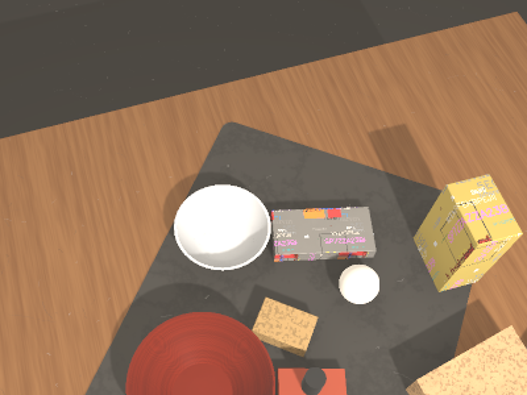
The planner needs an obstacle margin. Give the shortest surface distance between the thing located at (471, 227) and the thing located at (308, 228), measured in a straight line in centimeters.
5.0
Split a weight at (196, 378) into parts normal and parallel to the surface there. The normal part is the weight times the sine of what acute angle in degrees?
90
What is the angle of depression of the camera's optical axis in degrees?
59
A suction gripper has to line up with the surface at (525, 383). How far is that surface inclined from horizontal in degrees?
13
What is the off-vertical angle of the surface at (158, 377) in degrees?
44
